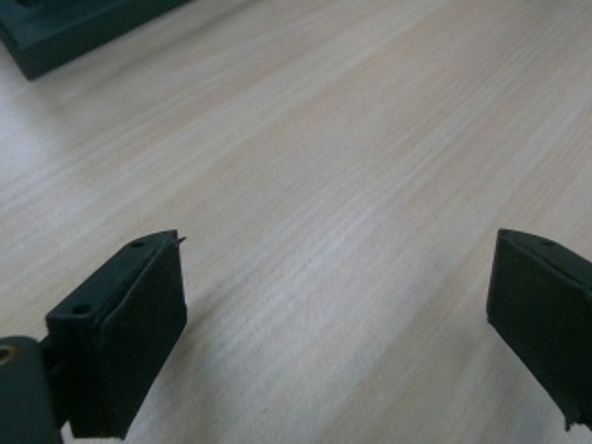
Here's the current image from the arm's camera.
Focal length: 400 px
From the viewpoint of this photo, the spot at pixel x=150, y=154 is 14.1 centimeters away.
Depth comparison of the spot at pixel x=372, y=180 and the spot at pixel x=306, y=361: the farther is the spot at pixel x=372, y=180.
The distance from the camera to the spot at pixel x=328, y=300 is 11.3 centimeters.
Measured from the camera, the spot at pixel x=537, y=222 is 12.8 centimeters away.
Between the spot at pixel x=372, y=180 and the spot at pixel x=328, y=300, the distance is 4.6 centimeters.
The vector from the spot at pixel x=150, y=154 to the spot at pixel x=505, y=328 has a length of 12.1 centimeters.
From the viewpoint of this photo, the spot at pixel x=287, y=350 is 10.5 centimeters away.
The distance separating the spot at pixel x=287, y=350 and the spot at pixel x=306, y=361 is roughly 0.6 centimeters.
